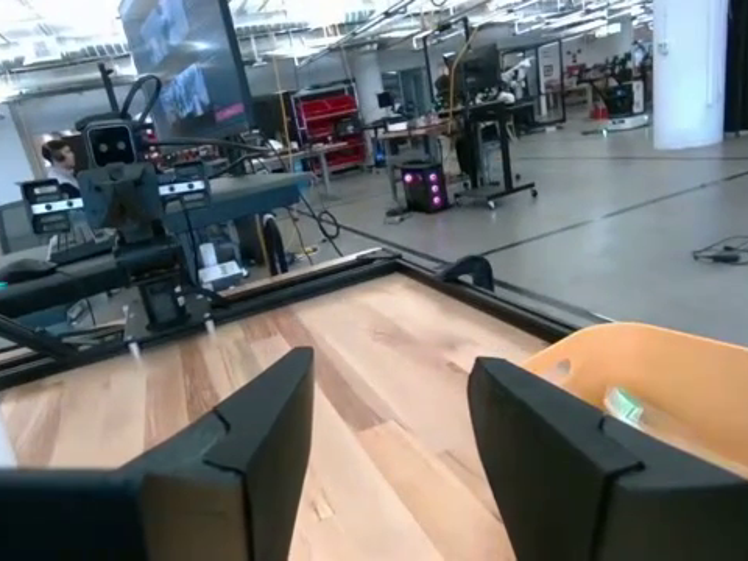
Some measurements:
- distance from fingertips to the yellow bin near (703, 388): 31.2 centimeters
